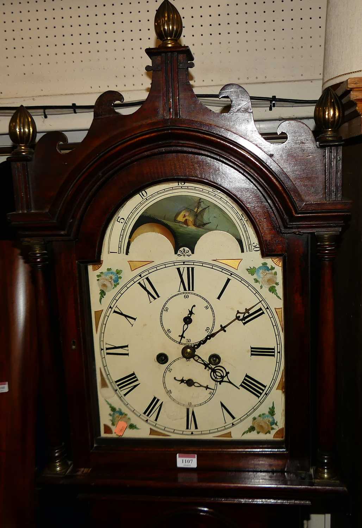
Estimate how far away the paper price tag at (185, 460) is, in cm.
112.7
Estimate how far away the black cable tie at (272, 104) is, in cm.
143.2
